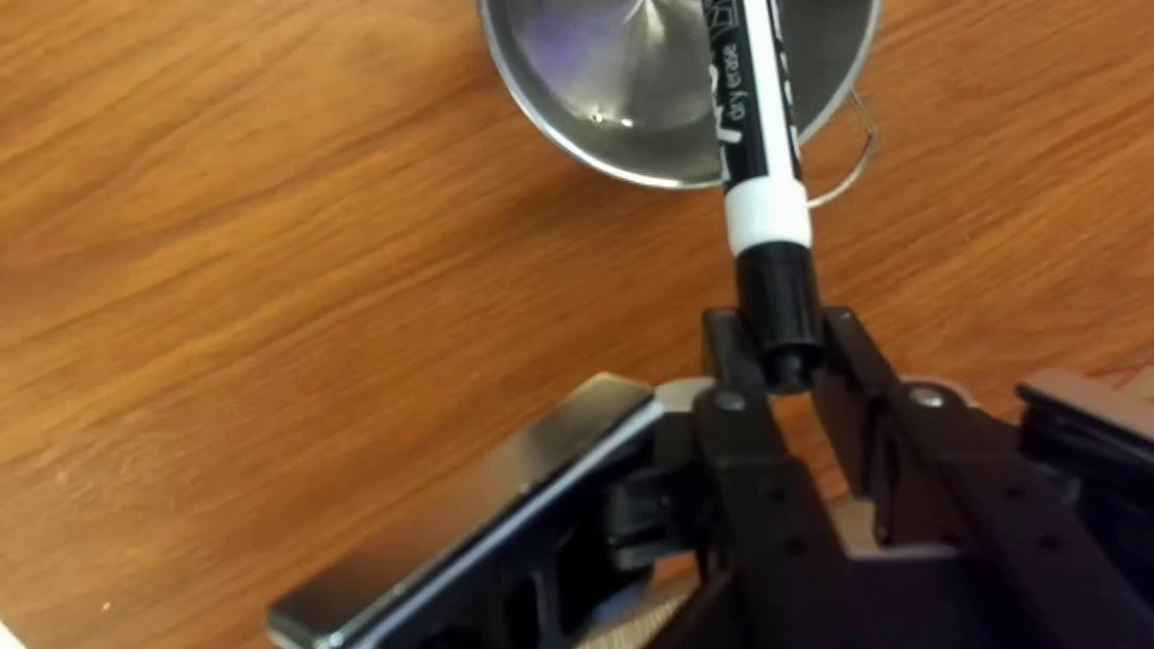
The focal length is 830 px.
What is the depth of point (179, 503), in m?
0.280
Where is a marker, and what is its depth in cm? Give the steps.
Location: (768, 218)
Endpoints: (721, 153), (797, 144)
Size in the image = sqrt((797 - 721)**2 + (153 - 144)**2) = 77 px
True size ~ 1.5 cm
Depth = focal length * true size / size in the image = 830 * 1.5 / 77 = 16.2 cm
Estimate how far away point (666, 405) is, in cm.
12.7
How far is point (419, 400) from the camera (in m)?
0.281
